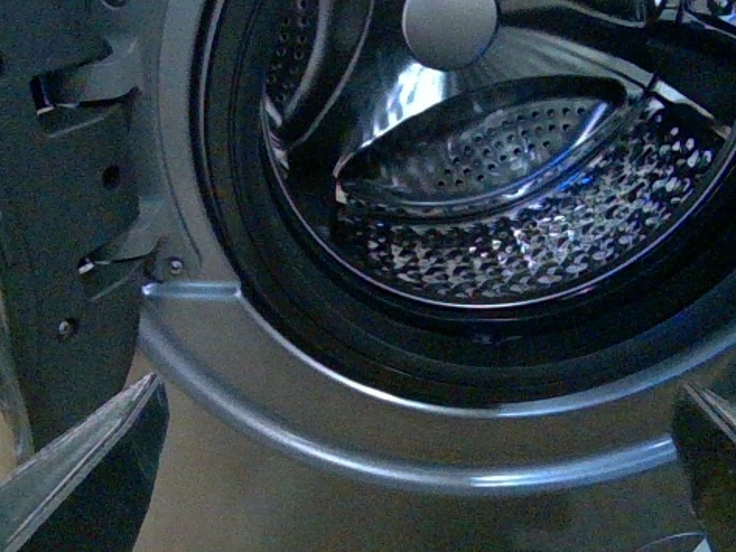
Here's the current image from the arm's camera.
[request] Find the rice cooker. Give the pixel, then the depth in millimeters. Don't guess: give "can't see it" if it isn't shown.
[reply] can't see it
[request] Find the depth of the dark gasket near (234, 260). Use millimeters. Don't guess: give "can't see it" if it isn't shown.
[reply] Roughly 379 mm.
